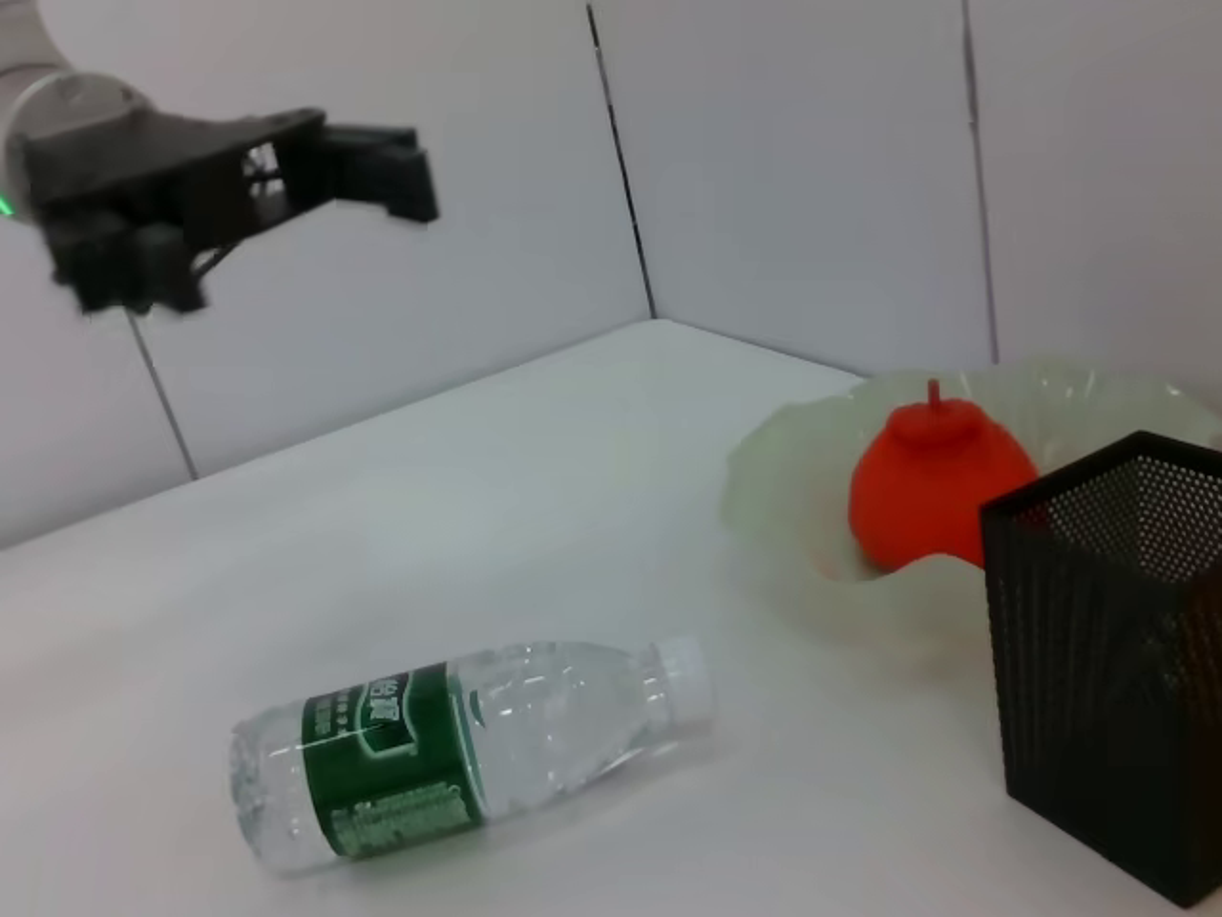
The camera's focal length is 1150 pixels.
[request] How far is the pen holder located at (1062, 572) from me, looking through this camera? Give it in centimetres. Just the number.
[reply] 32.9
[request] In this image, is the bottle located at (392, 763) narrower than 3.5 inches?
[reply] Yes
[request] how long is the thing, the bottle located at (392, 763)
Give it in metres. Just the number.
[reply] 0.174
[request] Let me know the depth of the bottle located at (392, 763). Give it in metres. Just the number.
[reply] 0.407
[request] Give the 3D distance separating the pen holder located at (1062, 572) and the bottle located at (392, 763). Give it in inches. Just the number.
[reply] 9.1
